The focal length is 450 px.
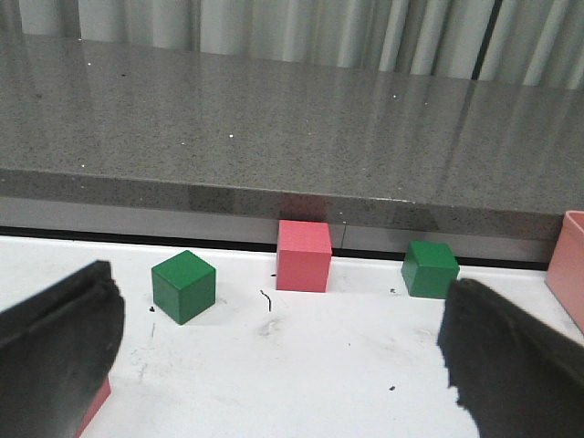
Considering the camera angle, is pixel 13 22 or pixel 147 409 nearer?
pixel 147 409

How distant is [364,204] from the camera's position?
550 millimetres

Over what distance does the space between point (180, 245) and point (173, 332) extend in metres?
0.150

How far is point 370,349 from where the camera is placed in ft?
1.531

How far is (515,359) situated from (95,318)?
80 mm

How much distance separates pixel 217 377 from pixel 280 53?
86.2 centimetres

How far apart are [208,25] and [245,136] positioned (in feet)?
1.745

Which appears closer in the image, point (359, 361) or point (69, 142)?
point (359, 361)

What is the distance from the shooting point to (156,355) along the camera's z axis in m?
0.433

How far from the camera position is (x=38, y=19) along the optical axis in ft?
3.437

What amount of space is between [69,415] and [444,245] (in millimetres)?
525

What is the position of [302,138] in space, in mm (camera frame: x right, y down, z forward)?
(15, -93, 686)

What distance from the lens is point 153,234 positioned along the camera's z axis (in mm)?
578

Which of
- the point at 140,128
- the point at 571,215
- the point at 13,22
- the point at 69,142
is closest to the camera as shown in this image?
the point at 571,215

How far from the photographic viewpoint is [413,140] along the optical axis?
723mm

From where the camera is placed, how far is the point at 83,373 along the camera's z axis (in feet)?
0.291

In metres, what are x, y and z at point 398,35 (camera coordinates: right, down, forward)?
(0.253, -0.393, 1.081)

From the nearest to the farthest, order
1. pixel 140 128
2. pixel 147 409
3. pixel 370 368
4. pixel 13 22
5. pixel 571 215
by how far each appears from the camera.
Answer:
1. pixel 147 409
2. pixel 370 368
3. pixel 571 215
4. pixel 140 128
5. pixel 13 22

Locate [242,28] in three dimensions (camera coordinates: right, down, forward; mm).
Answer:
(-123, -413, 1092)

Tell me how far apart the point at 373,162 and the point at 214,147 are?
0.737ft

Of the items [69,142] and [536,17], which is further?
[536,17]

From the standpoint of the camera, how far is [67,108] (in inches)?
27.14

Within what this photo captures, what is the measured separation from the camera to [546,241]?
581mm
